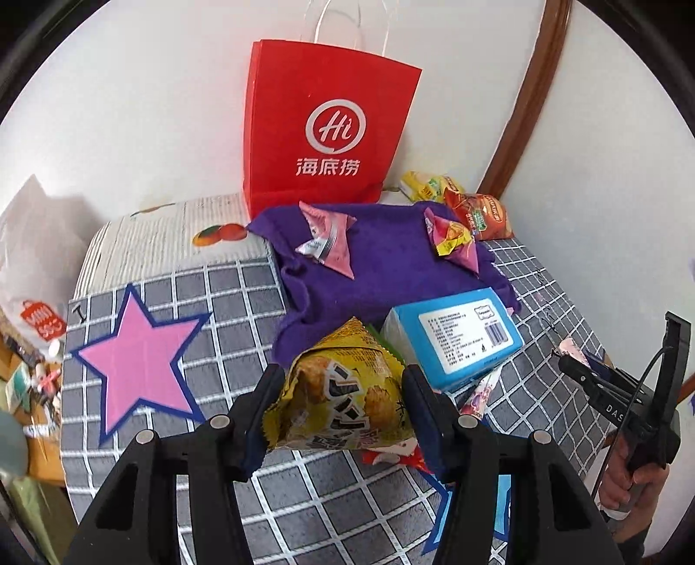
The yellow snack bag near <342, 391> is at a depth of 8.7 centimetres.
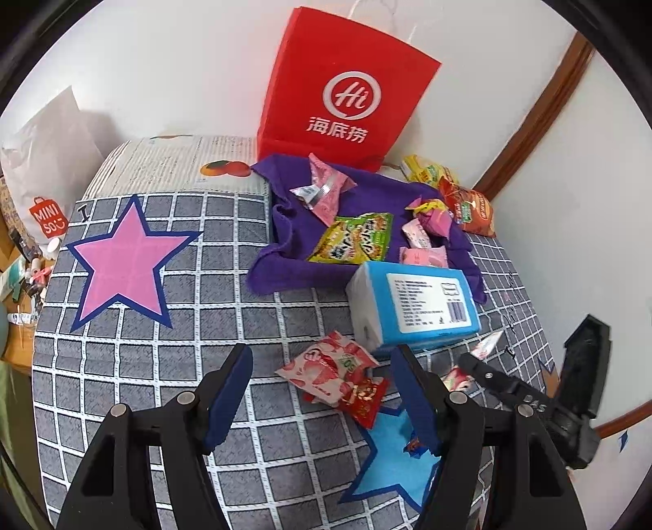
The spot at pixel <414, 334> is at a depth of 22.8 centimetres.
